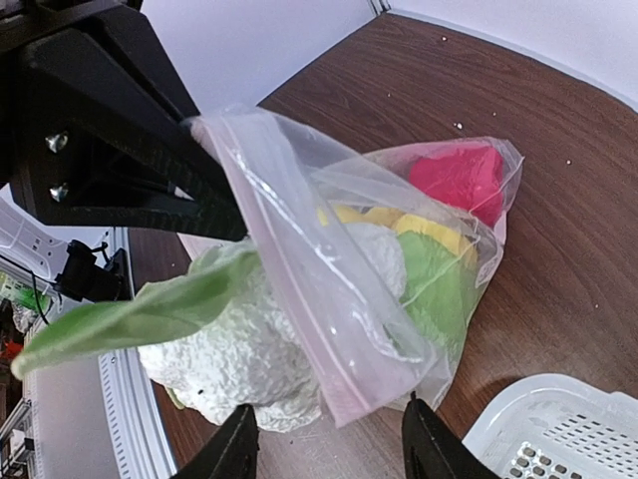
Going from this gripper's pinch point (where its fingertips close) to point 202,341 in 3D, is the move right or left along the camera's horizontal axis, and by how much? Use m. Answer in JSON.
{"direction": "left", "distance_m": 0.039}

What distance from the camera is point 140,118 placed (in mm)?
73

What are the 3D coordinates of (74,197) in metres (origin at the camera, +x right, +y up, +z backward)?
(-0.082, 0.013, -0.089)

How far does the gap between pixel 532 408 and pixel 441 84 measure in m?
0.414

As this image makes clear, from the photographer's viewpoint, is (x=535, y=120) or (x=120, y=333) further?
(x=535, y=120)

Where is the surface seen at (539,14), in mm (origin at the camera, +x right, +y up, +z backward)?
(296, 306, -328)

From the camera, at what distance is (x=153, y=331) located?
83 mm

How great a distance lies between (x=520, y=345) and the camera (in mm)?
240

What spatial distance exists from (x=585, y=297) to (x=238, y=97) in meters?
0.648

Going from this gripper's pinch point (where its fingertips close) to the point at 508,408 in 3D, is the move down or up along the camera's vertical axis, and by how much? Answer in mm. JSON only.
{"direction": "down", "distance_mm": 36}

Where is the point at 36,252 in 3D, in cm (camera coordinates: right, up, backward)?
(-39.7, -2.2, -34.9)

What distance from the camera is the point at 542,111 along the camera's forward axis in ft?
1.076

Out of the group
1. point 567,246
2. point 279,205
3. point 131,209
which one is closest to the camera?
point 279,205

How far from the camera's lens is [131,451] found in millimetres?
355

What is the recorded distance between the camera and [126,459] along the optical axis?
1.153 ft

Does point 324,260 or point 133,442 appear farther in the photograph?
point 133,442

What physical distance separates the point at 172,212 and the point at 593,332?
30.7cm

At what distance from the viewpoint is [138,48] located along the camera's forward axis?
7.7 centimetres

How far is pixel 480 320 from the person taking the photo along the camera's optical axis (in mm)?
266

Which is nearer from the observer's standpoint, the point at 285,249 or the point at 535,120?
the point at 285,249

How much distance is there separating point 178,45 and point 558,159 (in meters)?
0.607

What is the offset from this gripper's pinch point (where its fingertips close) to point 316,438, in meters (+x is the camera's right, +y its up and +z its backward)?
(-0.009, -0.133, -0.185)

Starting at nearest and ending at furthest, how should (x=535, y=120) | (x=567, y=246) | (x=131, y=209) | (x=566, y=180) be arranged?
(x=131, y=209), (x=567, y=246), (x=566, y=180), (x=535, y=120)

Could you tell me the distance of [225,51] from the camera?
21.65 inches

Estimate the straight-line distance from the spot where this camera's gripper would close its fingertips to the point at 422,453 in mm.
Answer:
32

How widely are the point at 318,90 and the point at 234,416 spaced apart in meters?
0.546

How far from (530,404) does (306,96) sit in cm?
53.7
